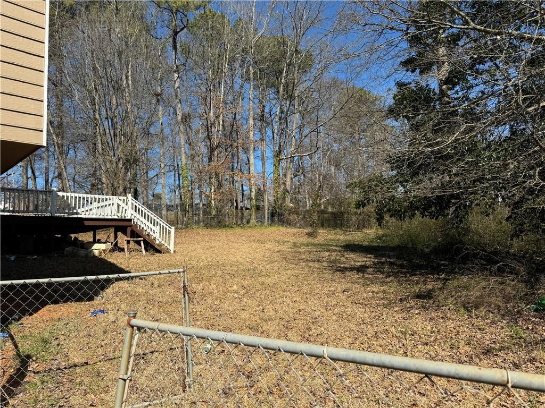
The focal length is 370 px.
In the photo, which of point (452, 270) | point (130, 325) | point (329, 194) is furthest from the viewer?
point (329, 194)

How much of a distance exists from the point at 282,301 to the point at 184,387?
3.30 m

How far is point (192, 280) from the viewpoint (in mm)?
8016

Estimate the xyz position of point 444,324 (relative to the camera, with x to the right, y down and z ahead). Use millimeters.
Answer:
(2331, 1632, 4965)

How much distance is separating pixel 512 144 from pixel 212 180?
62.9 feet

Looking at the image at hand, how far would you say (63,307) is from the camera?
571cm

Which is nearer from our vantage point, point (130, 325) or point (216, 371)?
point (130, 325)

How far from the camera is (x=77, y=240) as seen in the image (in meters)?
12.6

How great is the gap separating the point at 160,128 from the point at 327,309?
70.3 ft

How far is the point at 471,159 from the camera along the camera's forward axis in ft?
19.0

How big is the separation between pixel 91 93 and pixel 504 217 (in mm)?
19708

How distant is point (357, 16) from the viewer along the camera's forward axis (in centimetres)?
576

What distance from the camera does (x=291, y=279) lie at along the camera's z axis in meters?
8.20

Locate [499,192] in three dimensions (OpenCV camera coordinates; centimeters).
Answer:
(350, -18, 565)

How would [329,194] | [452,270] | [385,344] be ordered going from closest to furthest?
1. [385,344]
2. [452,270]
3. [329,194]

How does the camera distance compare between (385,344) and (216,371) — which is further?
(385,344)

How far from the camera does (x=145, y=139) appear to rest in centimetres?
2283

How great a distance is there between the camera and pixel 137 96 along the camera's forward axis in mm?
20781

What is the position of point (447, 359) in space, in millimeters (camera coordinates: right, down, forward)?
(1835, 1640, 3850)

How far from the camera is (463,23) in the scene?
588 cm

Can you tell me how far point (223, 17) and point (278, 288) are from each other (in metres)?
22.0

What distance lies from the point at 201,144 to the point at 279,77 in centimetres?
825

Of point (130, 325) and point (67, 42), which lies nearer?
point (130, 325)
